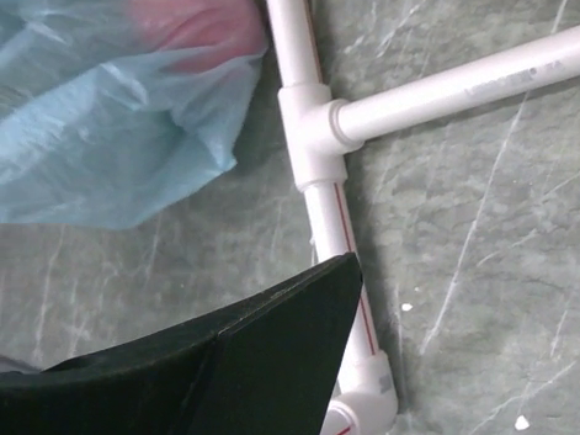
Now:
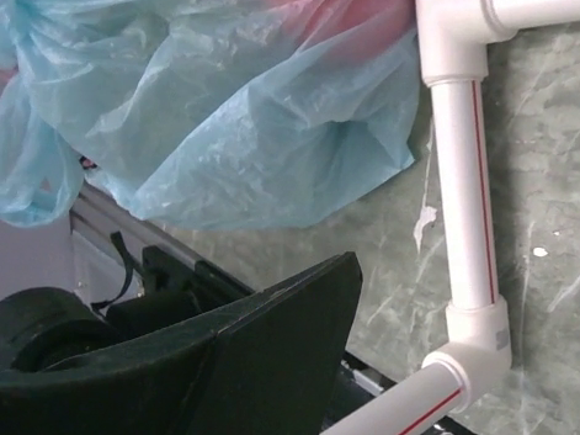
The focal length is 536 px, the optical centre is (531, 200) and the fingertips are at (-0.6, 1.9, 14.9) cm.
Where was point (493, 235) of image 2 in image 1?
[368, 301]
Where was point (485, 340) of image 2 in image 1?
[371, 386]
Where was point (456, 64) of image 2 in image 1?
[320, 172]
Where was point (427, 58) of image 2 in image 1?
[299, 169]
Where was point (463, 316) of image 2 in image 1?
[350, 369]
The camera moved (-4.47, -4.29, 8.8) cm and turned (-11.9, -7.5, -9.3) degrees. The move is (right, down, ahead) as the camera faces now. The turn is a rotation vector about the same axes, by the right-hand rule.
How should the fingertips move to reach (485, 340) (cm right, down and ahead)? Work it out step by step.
Match in image 1: (371, 386)
Lens distortion: small
Without the rotation = (371, 386) rotated by (11.9, 7.5, 9.3) degrees = (433, 244)
Shift in y = 244 − 340 = -96 px
Pixels from centre = 244 − 200 = 44 px
Depth = (focal length × move down − pixels from centre × move ahead) / shift = (536 × (-4.29) − 44 × 8.8) / (-96) = (-2299.44 − 387.2) / (-96) = -2686.64 / (-96) = 28.0 cm
Right of the camera = (x − centre x) × depth / focal length = (485 − 531) × 28.0 / 536 = -2.4 cm
Down from the camera = (y − centre y) × depth / focal length = (340 − 200) × 28.0 / 536 = 7.3 cm
From the fingertips = (right, down, depth) − fingertips = (-2.4, 7.3, 28.0) − (-0.6, 1.9, 14.9) = (-1.8, 5.4, 13.1) cm
Would the fingertips close on that exact spot? no
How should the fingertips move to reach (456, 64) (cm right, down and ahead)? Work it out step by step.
Match in image 1: (320, 172)
Lens distortion: small
Without the rotation = (320, 172) rotated by (11.9, 7.5, 9.3) degrees = (407, 33)
Shift in x = 407 − 456 = -49 px
Pixels from centre = 407 − 531 = -124 px
Depth = (focal length × move right − pixels from centre × move ahead) / shift = (536 × (-4.47) − (-124) × 8.8) / (-49) = (-2395.92 − (-1091.2)) / (-49) = -1304.72 / (-49) = 26.6 cm
Right of the camera = (x − centre x) × depth / focal length = (456 − 531) × 26.6 / 536 = -3.7 cm
Down from the camera = (y − centre y) × depth / focal length = (64 − 200) × 26.6 / 536 = -6.7 cm
From the fingertips = (right, down, depth) − fingertips = (-3.7, -6.7, 26.6) − (-0.6, 1.9, 14.9) = (-3.1, -8.6, 11.7) cm
Would the fingertips close on that exact spot? no
